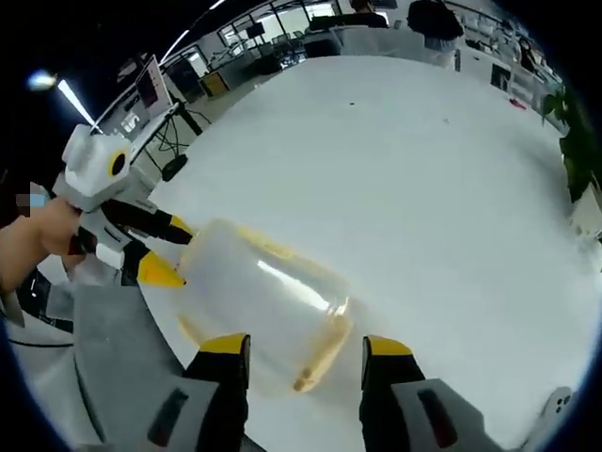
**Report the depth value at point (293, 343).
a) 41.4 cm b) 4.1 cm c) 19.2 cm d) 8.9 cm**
c

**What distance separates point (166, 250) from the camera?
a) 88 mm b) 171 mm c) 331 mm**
c

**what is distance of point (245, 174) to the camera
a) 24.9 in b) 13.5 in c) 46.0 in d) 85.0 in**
b

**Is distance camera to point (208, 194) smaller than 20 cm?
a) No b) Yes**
a

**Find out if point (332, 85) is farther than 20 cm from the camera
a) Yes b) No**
a

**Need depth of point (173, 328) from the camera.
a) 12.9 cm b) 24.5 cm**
b

